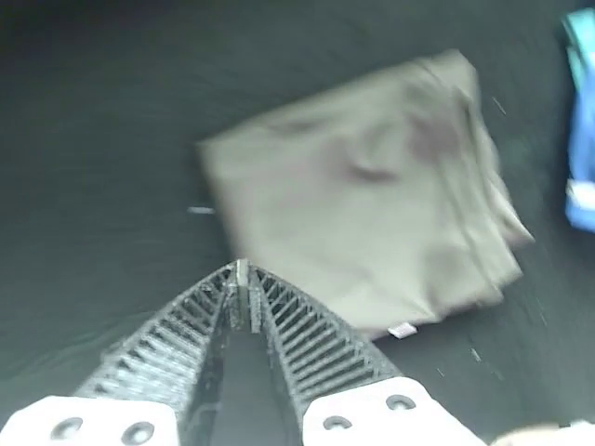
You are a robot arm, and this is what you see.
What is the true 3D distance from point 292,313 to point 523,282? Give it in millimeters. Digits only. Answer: 230
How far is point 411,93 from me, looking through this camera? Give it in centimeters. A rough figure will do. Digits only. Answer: 30
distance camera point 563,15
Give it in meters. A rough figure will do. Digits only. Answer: 0.30
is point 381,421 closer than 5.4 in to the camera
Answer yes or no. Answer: Yes
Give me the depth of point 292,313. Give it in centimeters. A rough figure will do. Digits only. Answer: 11
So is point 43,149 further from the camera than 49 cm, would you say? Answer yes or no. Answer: No
